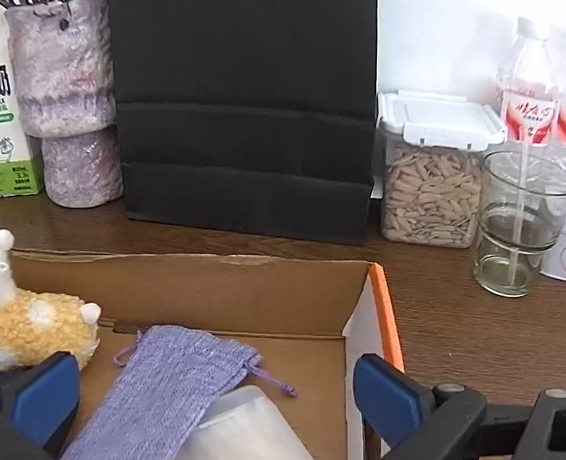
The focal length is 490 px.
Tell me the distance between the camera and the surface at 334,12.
376 millimeters

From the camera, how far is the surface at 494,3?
438 millimeters

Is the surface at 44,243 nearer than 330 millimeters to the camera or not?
no

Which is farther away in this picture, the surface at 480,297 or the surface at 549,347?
the surface at 480,297

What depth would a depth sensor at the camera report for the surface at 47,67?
438 millimeters

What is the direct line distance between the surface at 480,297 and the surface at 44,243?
432 millimeters

